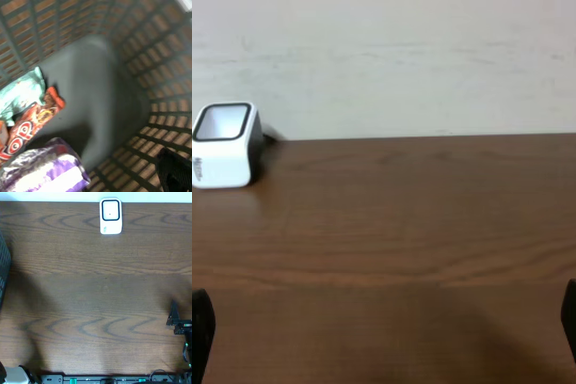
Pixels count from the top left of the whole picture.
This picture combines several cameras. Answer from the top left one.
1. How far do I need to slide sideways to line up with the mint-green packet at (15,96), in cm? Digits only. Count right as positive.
-10.1
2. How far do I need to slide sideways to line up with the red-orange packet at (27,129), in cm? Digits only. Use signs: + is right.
-8.7
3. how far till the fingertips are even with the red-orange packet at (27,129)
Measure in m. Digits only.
0.201
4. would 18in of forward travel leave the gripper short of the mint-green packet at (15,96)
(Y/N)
N
